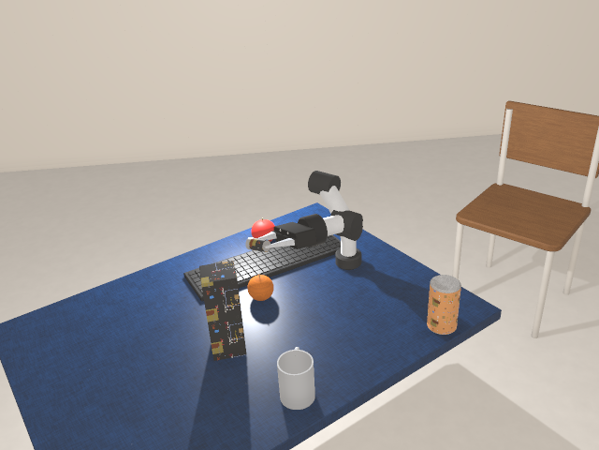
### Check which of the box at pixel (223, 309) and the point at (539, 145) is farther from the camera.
The point at (539, 145), it's more distant.

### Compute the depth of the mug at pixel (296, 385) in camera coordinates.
Roughly 1.09 metres from the viewpoint.

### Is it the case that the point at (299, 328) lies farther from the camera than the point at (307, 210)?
nope

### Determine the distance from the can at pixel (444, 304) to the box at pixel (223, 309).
About 0.47 metres.

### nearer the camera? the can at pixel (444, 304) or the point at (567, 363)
It looks like the can at pixel (444, 304) is nearer.

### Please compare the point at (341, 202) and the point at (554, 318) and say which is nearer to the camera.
That would be the point at (341, 202).

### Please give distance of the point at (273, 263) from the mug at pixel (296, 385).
It's about 0.50 metres.

